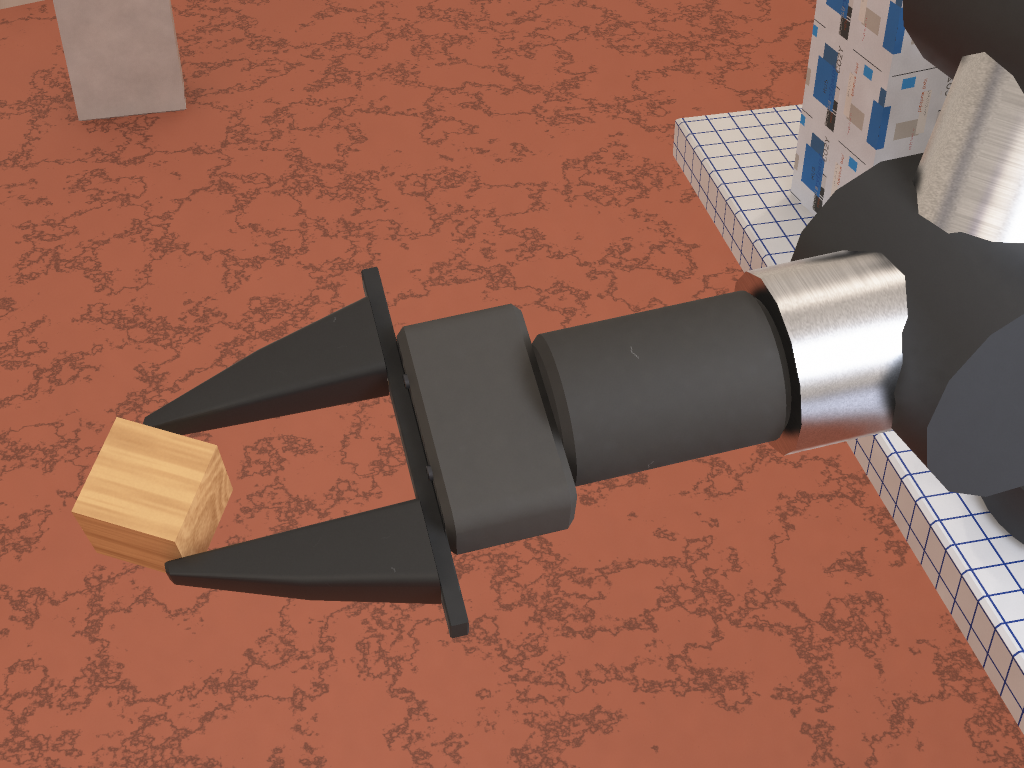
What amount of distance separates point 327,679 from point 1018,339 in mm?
1327

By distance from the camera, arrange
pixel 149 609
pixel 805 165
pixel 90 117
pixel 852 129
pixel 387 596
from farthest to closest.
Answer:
pixel 90 117 > pixel 149 609 > pixel 805 165 > pixel 852 129 > pixel 387 596

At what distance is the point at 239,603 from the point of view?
176.5 centimetres

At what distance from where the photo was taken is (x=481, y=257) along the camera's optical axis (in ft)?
7.682

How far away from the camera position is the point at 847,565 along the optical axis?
1811mm

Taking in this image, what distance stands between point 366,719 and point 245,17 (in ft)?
6.079

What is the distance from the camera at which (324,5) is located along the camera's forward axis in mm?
3078

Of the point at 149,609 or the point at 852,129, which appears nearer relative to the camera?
the point at 852,129

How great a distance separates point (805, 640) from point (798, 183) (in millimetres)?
965

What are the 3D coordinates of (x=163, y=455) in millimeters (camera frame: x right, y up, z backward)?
(-109, -22, -455)

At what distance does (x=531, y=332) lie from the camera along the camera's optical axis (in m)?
2.186

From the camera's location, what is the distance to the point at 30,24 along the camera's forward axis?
301.2cm

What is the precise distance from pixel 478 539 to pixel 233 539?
143.8 cm

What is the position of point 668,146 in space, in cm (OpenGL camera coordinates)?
(28.2, 42.8, -261.4)

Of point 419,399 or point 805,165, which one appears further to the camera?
point 805,165

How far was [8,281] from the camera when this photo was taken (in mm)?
2294

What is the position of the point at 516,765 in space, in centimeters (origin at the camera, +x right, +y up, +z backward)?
(0.5, -41.5, -158.1)

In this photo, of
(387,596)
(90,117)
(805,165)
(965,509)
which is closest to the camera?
(387,596)

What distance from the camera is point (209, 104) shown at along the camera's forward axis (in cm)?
274.2

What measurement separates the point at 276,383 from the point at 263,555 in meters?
0.060

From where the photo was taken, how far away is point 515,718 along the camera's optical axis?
163.0cm

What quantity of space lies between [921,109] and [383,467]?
1.268 metres

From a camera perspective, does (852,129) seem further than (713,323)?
Yes
